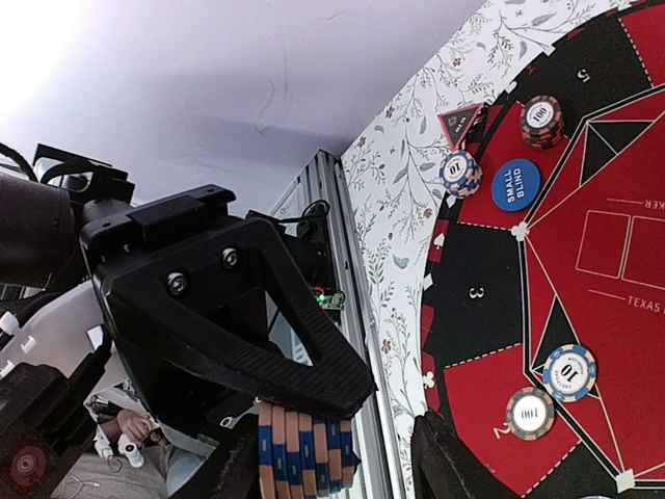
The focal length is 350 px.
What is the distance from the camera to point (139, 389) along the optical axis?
0.113 m

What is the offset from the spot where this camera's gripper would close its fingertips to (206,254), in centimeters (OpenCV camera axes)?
(-4.3, -5.0, 1.7)

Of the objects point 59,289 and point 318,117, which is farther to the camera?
point 318,117

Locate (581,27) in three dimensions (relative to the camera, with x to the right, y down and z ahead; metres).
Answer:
(0.235, -0.209, 0.234)

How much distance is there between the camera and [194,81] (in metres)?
0.479

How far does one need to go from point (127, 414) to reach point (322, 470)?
40.72 inches

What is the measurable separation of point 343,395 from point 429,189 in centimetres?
31.8

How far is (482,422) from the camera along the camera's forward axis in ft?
0.784

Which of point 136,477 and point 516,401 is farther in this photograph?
point 136,477

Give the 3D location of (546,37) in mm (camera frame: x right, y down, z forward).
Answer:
(214, -211, 270)

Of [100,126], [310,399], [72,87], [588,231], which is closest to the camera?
[310,399]

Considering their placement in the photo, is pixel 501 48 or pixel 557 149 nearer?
pixel 557 149

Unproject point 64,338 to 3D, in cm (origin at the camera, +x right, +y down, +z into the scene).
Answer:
(-10.1, 3.4, 10.4)

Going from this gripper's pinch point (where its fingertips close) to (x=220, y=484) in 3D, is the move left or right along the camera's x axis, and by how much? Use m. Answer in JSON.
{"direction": "left", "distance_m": 0.025}

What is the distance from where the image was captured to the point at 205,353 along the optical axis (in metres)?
0.085

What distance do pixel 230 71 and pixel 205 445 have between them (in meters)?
0.509

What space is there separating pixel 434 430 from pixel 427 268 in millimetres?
268

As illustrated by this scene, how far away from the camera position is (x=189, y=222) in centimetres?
11.9

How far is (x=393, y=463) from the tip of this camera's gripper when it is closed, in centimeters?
26.5

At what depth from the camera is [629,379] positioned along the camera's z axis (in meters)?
0.159

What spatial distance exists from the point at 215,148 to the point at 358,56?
29.1cm

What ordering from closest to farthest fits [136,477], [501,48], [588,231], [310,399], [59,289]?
[310,399] → [59,289] → [588,231] → [501,48] → [136,477]

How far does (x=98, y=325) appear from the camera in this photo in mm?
115

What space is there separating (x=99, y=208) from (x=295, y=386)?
170 mm

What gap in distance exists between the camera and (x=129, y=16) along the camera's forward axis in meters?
0.370

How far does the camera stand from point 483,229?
293 mm

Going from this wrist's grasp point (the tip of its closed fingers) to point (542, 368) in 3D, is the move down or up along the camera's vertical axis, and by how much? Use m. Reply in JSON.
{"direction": "down", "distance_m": 0.034}
